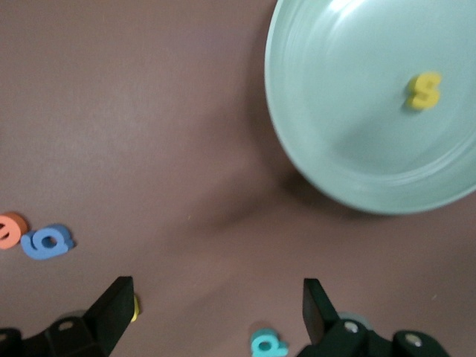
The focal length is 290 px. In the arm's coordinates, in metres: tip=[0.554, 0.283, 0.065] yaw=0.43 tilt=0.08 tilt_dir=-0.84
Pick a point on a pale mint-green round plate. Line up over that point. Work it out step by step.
Pale mint-green round plate: at (344, 59)
Where the gripper would land: (223, 236)
Gap right in the image ≈ 0.088 m
Gap up in the image ≈ 0.135 m
Image right, in the arm's axes = (cos(yaw), sin(yaw)) = (cos(0.43), sin(0.43)) = (0.909, 0.417)
Image up, in the arm's axes = (-sin(yaw), cos(yaw)) = (-0.417, 0.909)
Move = gap right * image right + gap up * image up = 0.088 * (0.909, 0.417) + 0.135 * (-0.417, 0.909) = (0.024, 0.159) m
New position = tip + move = (0.554, 0.283) + (0.024, 0.159) = (0.578, 0.442) m
Length of the move = sqrt(0.024^2 + 0.159^2) = 0.161 m
Lined up to begin with (within 0.02 m)? 0.161 >= 0.02, so no
